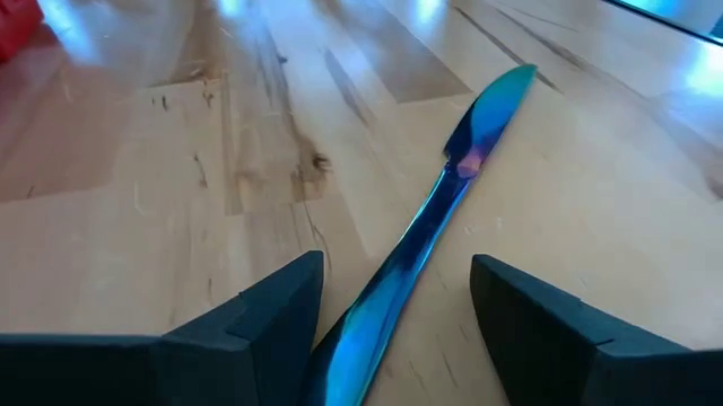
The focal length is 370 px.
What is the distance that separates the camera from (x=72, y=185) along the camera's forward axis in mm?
144

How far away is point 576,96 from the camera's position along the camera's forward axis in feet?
0.65

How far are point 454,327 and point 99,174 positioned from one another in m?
0.15

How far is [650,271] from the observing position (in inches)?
4.66

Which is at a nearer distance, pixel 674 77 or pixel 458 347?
pixel 458 347

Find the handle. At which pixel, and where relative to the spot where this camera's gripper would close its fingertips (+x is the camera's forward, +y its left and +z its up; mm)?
[373,316], offset (-6, 8, -12)

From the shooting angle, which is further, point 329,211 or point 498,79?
point 498,79

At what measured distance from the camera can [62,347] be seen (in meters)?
0.04

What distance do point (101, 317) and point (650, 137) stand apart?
9.09 inches

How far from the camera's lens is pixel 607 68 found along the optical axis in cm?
22.2

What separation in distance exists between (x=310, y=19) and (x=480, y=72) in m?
0.14

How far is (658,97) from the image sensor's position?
0.20 meters

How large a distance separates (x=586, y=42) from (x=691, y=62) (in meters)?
0.06

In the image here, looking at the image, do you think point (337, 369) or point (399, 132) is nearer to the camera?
point (337, 369)

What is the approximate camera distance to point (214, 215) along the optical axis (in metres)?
0.13

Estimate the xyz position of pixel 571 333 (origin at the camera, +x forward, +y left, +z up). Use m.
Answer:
(0.063, -0.036, -0.022)

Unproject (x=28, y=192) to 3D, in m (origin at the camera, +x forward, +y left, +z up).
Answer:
(0.141, 0.131, 0.006)

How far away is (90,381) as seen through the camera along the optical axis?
36 millimetres
